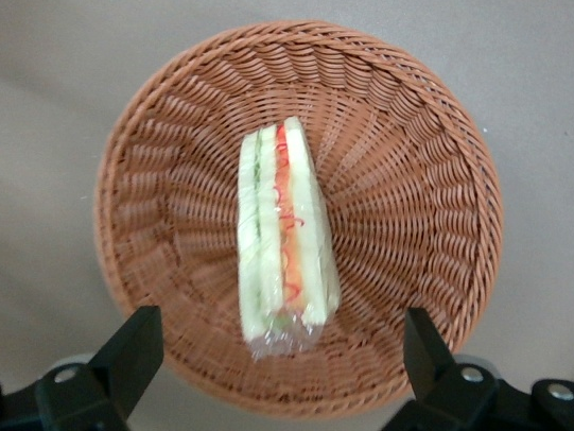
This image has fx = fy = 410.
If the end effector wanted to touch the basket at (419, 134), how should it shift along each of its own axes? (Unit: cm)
You'd move 8.9 centimetres right, 6.3 centimetres up and 15.4 centimetres forward.
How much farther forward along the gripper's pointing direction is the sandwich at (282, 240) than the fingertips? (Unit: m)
The sandwich at (282, 240) is 0.080 metres ahead.
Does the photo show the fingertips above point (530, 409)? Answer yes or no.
Yes.
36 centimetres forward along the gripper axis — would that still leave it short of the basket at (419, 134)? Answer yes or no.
no
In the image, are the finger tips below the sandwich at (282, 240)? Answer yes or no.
Yes.
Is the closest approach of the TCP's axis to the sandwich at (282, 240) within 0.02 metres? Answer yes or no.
yes
